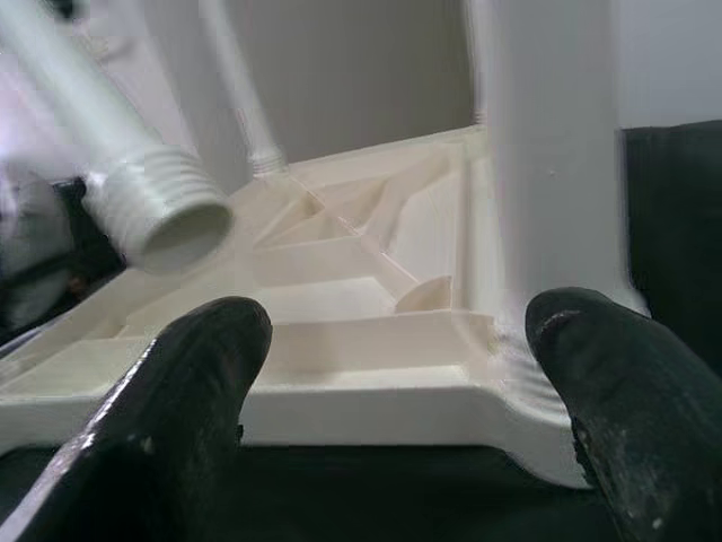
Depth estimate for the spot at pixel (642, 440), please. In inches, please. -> 2.5
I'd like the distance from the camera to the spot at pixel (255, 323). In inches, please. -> 3.7
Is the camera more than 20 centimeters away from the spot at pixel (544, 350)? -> no
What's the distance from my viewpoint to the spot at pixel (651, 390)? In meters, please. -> 0.064
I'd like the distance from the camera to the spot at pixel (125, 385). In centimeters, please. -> 6.6
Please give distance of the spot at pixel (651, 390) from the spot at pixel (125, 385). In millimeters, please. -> 75
